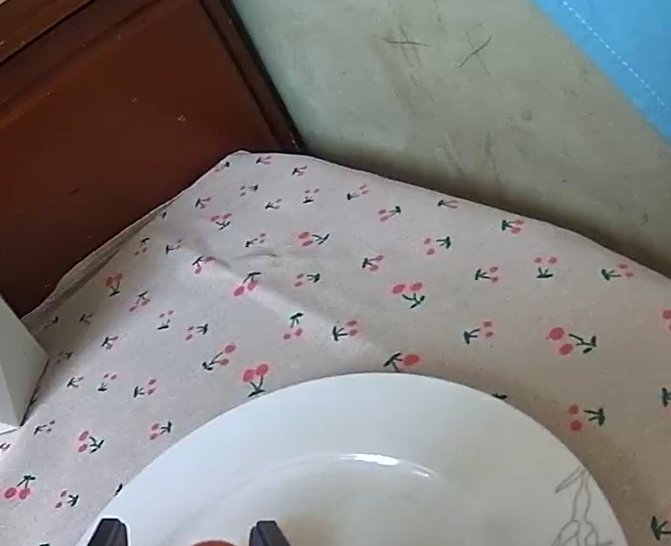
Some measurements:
Question: Does the white plate at pixel (x=374, y=421) or the cherry-print tablecloth at pixel (x=420, y=274) sit farther from the camera?
Answer: the cherry-print tablecloth

Question: From this vantage point, how far off is the spot at (x=594, y=335)? Roughly is fine.
Answer: 24cm

Question: Tell me how far it is between the cherry-print tablecloth at pixel (x=420, y=274) and the white plate at pixel (x=374, y=421). Roughly is fine.
Answer: 9cm

